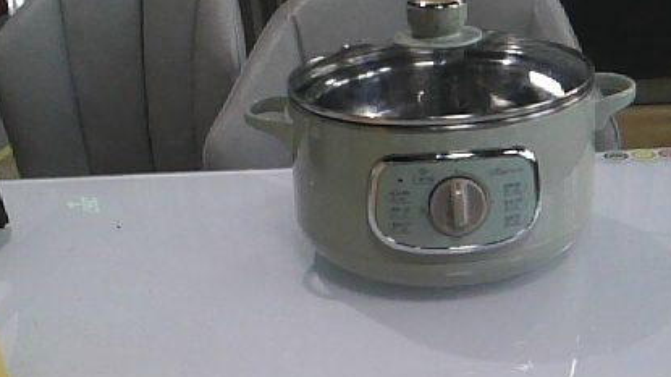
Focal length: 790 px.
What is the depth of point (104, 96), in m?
1.530
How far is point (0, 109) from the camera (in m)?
1.472
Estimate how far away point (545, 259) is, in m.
0.605
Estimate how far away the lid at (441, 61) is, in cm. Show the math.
True span ≈ 22.0 cm
Endpoints: (316, 61), (587, 61)
Span in pixels = 587 − 316 = 271 px
Depth = focal length × true span / span in pixels = 790 × 22.0 / 271 = 64.1 cm
